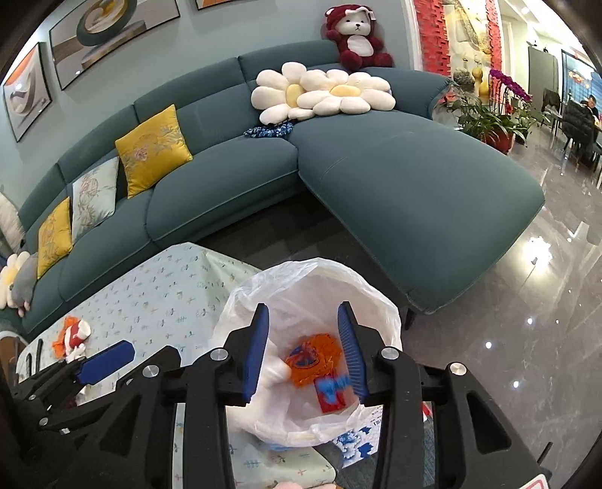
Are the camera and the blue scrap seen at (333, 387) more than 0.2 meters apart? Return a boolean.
True

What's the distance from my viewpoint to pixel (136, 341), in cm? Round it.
35 centimeters.

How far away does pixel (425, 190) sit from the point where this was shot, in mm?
516 millimeters.

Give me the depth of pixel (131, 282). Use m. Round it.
0.47 meters.

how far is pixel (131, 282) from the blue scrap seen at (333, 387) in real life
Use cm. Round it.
53 centimeters.

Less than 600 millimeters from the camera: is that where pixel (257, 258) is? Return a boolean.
False

